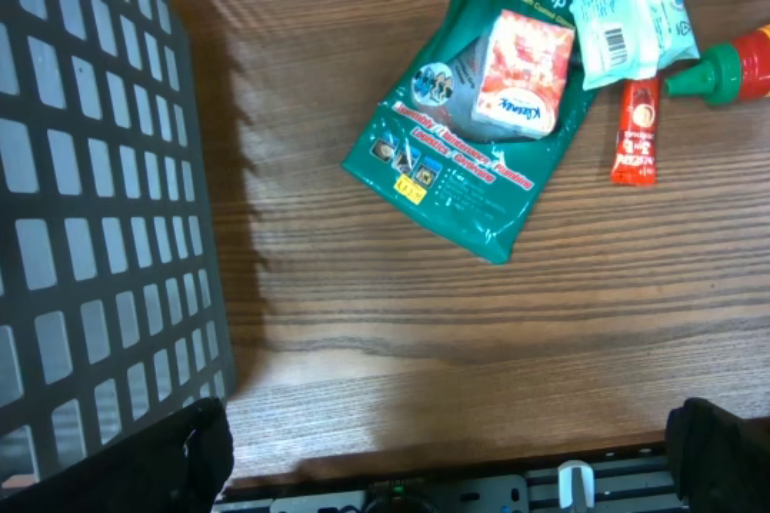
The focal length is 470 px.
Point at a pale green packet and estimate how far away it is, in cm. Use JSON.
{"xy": [636, 37], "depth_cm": 31.1}
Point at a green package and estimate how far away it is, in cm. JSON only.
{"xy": [462, 143], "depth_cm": 32.9}
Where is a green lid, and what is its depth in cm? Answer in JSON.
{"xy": [713, 79], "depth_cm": 31.8}
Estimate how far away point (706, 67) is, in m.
0.317
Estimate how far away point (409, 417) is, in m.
0.376
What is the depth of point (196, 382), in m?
0.284
